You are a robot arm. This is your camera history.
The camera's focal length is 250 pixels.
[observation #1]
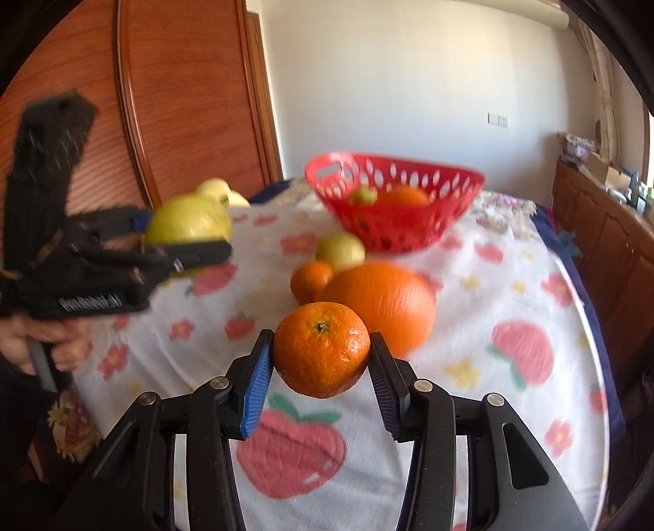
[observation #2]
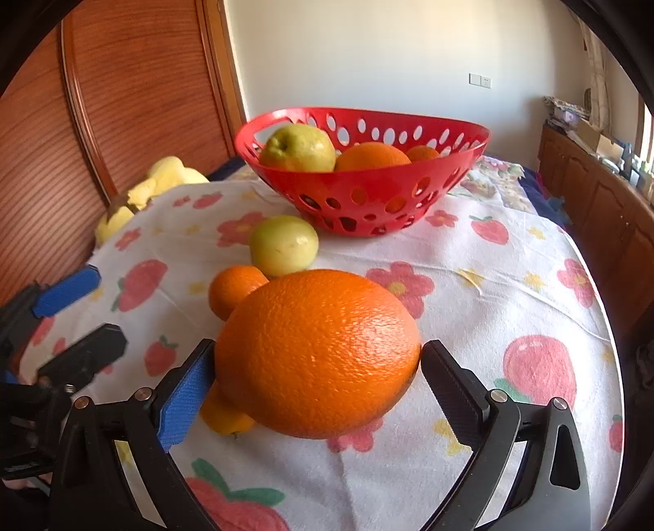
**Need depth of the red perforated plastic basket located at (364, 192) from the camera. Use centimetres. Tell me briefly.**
The depth is 15.6 centimeters.

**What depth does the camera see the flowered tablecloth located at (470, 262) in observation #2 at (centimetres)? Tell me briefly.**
Depth: 19.7 centimeters.

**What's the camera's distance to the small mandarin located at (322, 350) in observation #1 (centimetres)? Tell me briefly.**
Close to 9.7 centimeters.

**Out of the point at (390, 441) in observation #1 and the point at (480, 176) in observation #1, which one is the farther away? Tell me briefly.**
The point at (480, 176) in observation #1, by depth.

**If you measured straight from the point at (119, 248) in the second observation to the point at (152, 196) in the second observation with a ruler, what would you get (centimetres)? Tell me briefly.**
approx 36.1 centimeters

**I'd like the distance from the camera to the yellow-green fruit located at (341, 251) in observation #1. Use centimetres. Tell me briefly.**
Roughly 26.7 centimeters.

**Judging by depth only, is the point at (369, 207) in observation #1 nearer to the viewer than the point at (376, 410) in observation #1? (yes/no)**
no

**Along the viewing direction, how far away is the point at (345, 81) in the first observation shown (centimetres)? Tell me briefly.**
Close to 161.6 centimeters.

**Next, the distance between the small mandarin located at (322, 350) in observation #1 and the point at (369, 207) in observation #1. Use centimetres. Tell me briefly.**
Somewhere around 17.7 centimeters.

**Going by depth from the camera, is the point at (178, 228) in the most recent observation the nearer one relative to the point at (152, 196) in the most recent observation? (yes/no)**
yes

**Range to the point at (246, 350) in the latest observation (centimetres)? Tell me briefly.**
Around 8.1 centimeters.

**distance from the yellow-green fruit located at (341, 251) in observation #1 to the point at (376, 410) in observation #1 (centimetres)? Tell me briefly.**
Approximately 16.3 centimeters.

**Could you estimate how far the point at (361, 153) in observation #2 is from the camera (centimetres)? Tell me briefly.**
19.5 centimeters, roughly.

